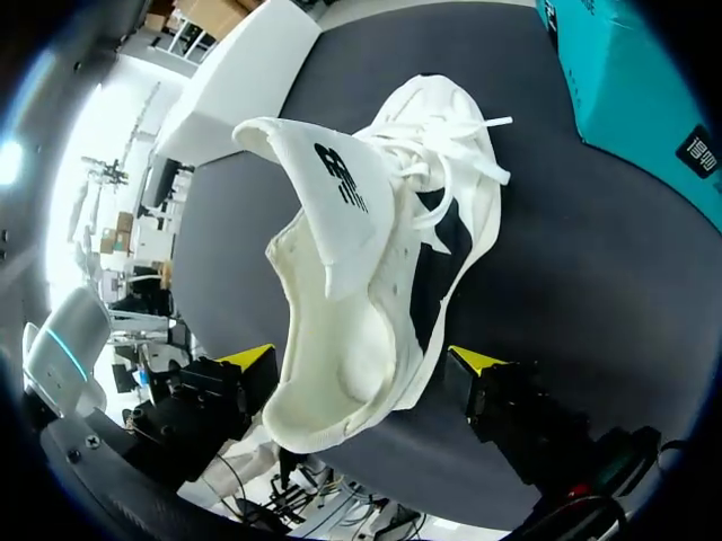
Has point (485,284) got more than 10 centimeters of space between it and the camera?
A. No
B. Yes
Answer: B
What's the depth to point (249,321)?
A. 47.6 centimeters
B. 30.5 centimeters
C. 74.4 centimeters
D. 116.3 centimeters
Answer: B
How far back from point (457,130) is point (311,123) along the optical axis?
A. 30.1 centimeters
B. 16.5 centimeters
Answer: B
Estimate the camera's range to point (170,349).
A. 116.5 centimeters
B. 163.2 centimeters
C. 228.7 centimeters
D. 320.5 centimeters
Answer: B
Tell me how far into the scene point (484,206) sits, measured from the camera.
A. 6.6 centimeters
B. 13.7 centimeters
Answer: B
